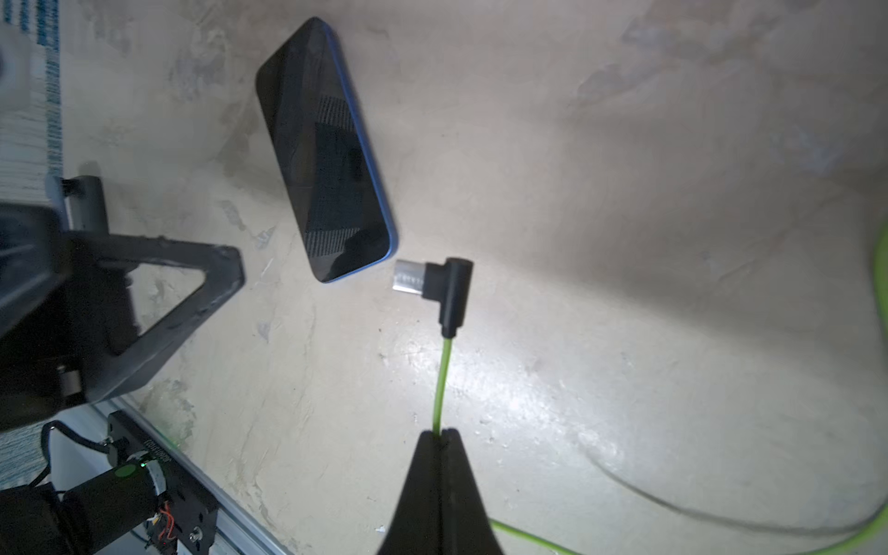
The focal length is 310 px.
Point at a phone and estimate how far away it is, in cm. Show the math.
Location: (303, 87)
Opposite edges: (288, 39), (360, 269)
Size in pixels = √((360 − 288)² + (269 − 39)²) = 241 px
Physical size ≈ 15.5 cm
Depth = focal length × physical size / size in pixels = 310 × 15.5 / 241 = 19.9 cm
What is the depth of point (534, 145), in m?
0.162
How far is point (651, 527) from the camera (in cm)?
15.8
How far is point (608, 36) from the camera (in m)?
0.145
